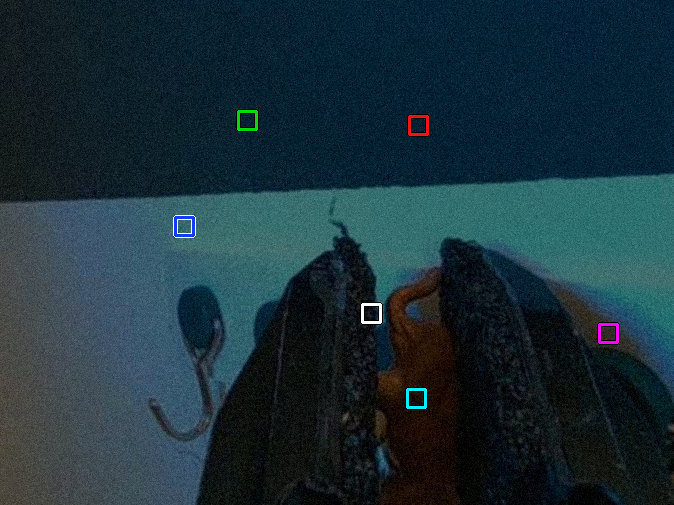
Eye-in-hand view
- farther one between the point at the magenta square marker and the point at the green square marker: The point at the green square marker.
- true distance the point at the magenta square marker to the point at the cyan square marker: 3.1 centimeters.
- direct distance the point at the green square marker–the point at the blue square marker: 4.8 centimeters.
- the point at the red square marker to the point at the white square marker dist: 4.6 centimeters.
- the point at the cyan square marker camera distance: 9.7 centimeters.
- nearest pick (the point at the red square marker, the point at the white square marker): The point at the white square marker.
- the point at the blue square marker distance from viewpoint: 20.2 centimeters.
